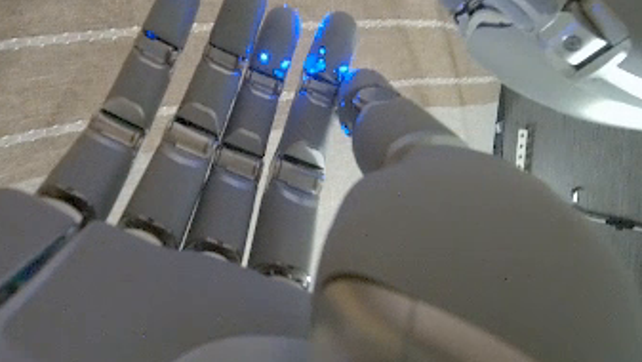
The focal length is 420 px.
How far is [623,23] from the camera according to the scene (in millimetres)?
151

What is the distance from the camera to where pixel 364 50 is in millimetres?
815

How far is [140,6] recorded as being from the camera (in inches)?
21.47

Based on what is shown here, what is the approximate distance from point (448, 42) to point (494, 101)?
0.720 ft

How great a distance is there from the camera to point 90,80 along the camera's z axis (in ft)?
1.726

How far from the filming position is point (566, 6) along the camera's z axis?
0.150m

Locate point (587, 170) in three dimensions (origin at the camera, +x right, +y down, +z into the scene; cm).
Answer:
(110.0, -5.2, 203.5)

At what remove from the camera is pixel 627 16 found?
151mm

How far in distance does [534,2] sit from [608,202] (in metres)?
2.159

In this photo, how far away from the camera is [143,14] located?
1.804 feet

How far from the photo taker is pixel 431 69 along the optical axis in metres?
0.941

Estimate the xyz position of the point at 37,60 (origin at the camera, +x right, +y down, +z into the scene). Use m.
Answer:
(-0.364, -0.143, 0.481)

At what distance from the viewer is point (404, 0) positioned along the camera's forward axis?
2.797ft

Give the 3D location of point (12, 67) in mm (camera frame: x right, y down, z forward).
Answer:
(-387, -131, 466)
